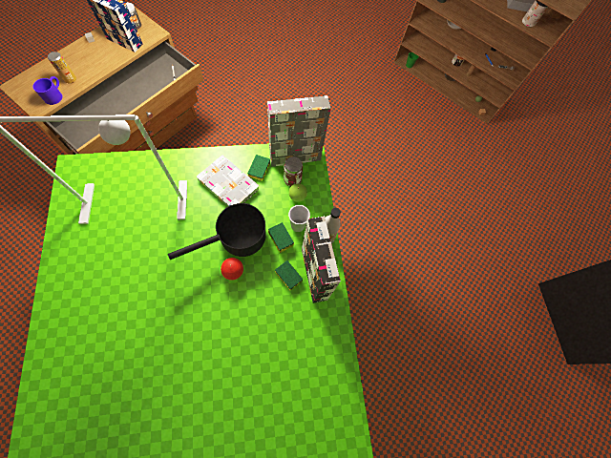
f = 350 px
I want to know how far the ball near (x=115, y=132) is from the camera. Measure in feet.
2.9
I want to know how far the book near (x=227, y=182) is from the camera. Measure in feet.
4.4
I want to know how far pixel (x=261, y=215) is from the camera. Measure in feet.
4.1
I want to know how far the sponge near (x=288, y=275) is from the camera. Measure in feet.
4.0
I want to know how far the box near (x=319, y=260) is from the camera. Measure in feet.
3.2
